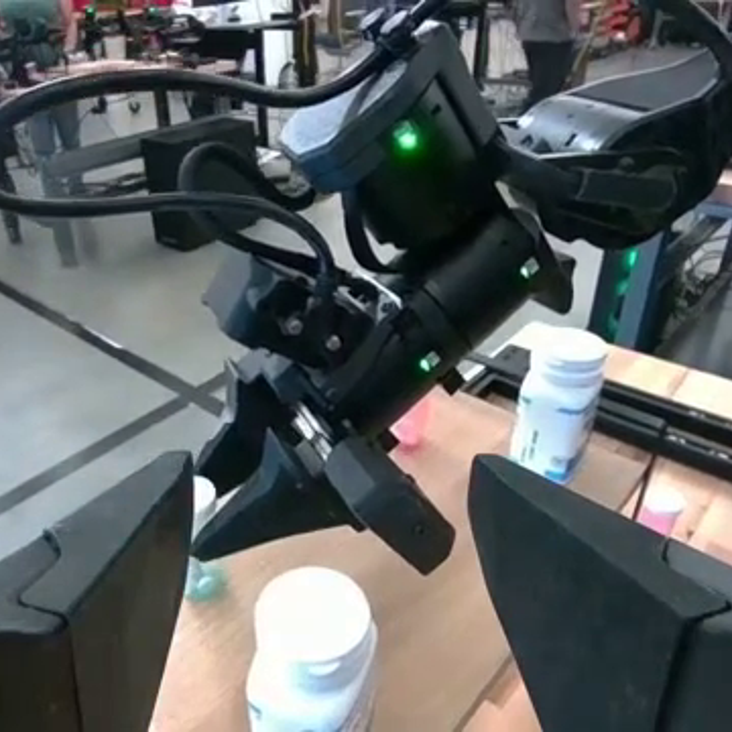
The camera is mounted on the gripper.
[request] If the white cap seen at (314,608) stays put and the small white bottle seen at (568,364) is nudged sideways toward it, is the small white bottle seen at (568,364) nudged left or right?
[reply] Left
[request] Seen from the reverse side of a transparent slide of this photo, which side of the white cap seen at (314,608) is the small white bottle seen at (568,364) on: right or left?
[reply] Left
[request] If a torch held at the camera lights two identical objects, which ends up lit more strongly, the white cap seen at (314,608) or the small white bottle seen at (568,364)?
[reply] The white cap
